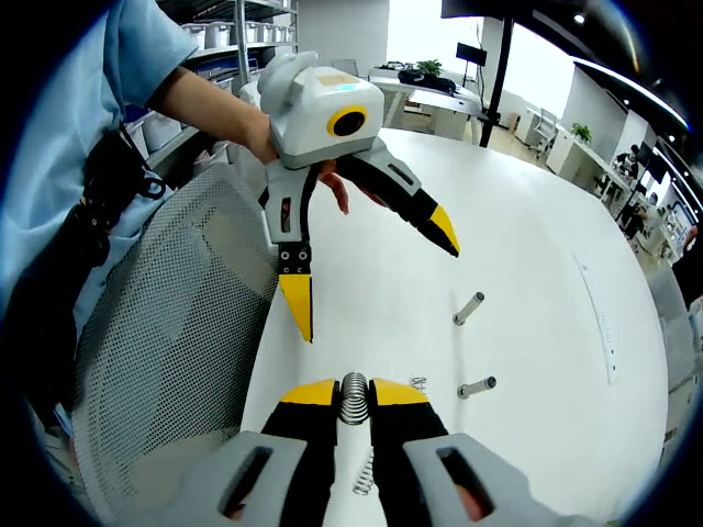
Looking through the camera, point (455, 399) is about 21 centimeters away.
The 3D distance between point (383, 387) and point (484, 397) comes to 19 centimeters.
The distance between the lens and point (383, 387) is 10 centimeters.
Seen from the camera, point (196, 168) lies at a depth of 126 centimeters.
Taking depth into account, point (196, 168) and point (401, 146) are 152 centimeters apart.
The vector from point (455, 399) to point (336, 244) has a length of 25 centimeters.
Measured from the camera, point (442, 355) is 24 centimeters away.
